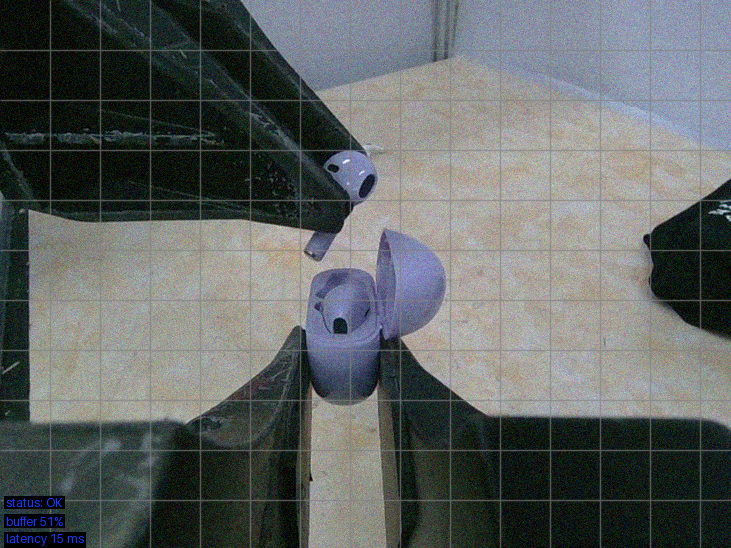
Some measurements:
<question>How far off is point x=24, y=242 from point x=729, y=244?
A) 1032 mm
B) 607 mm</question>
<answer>B)</answer>
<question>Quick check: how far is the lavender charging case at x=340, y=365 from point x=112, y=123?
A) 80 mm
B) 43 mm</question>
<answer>A)</answer>
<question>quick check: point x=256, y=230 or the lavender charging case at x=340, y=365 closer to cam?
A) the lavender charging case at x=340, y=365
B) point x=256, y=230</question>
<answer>A)</answer>
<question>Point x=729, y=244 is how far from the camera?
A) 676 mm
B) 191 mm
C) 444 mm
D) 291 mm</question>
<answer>D)</answer>
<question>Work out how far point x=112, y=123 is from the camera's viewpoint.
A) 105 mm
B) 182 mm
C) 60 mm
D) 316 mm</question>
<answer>A)</answer>
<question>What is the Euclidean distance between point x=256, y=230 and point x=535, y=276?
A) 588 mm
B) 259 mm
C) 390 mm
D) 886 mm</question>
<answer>B)</answer>
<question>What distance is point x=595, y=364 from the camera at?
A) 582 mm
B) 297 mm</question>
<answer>B)</answer>
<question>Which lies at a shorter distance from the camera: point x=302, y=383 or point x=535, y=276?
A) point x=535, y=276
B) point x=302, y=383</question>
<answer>B)</answer>
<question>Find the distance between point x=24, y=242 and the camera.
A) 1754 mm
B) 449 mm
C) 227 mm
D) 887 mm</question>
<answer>B)</answer>
